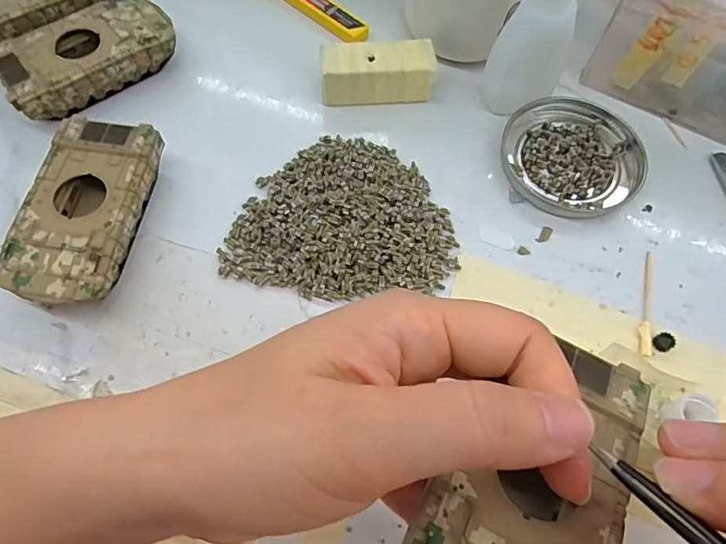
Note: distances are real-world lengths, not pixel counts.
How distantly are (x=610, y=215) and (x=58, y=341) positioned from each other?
0.291 meters

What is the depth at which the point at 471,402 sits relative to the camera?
4.38 inches

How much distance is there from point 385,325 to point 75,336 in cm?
17.7

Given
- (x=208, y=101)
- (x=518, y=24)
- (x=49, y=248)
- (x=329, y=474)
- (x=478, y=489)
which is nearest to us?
(x=329, y=474)

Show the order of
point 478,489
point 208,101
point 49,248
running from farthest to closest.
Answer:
point 208,101 → point 49,248 → point 478,489

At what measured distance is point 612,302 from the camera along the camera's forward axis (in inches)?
10.01

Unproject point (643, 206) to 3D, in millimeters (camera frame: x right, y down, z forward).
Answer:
(157, -37, 278)

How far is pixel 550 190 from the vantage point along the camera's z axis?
0.280 metres

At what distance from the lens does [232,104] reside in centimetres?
30.2

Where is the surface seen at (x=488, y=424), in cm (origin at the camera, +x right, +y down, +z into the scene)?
(2.7, 3.3, 10.9)

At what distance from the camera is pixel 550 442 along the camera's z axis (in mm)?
116

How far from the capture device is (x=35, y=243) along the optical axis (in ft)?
0.759

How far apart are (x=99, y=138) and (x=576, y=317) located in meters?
0.257

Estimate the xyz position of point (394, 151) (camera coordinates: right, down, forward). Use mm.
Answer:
(18, -69, 286)

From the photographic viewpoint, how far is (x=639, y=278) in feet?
0.853

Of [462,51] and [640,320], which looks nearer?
[640,320]

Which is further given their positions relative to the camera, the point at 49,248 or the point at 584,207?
the point at 584,207

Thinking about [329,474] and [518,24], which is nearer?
[329,474]

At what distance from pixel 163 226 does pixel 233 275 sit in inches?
1.93

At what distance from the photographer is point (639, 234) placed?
0.272 meters

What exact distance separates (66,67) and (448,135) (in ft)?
0.717

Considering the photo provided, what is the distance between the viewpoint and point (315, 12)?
0.326 meters

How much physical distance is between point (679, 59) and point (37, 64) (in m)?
0.354
